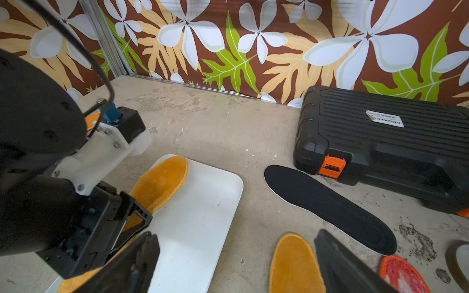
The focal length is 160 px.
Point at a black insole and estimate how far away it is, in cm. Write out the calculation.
Position in the image: (290, 183)
Opposite edges: (324, 220), (339, 194)
Size in the image = √((339 − 324)² + (220 − 194)²) = 30 px
Physical size ≈ 6.0 cm
Depth = focal length × physical size ÷ size in the image = 160 × 6.0 ÷ 30 = 32.0 cm
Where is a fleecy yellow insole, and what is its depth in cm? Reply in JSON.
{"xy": [295, 273], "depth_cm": 24.5}
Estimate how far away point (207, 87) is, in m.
0.678
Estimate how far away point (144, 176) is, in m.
0.282
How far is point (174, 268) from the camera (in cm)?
24.8
